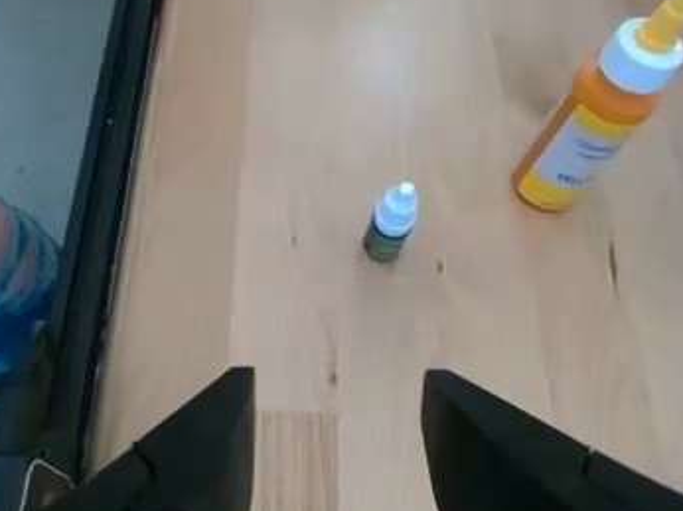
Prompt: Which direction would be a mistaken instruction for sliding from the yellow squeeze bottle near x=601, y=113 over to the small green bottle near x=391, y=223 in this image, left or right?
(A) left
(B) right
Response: B

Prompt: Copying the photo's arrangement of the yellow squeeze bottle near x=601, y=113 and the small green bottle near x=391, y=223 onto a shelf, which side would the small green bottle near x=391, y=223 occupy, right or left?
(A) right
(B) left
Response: B

